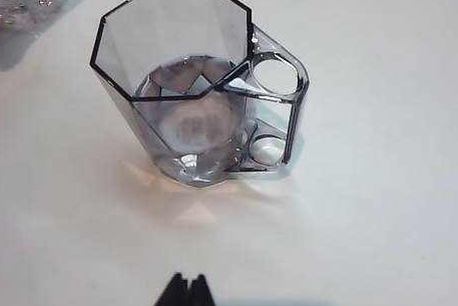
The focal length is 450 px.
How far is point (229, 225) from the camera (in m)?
0.269
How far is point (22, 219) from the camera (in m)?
0.282
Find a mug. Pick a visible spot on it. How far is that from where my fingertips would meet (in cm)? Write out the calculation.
Where the fingertips would meet: at (191, 294), depth ≈ 9.6 cm
Mug: at (180, 52), depth ≈ 27.3 cm
Forward = object depth − fingertip depth = 27.3 − 9.6 = 17.7 cm
Right of the fingertips ≈ -2.3 cm
Down from the fingertips ≈ -7.6 cm
Distance = √(forward² + right² + down²) = √(17.7² + (-2.3)² + (-7.6)²) = 19.4 cm
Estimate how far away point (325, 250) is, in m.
0.257
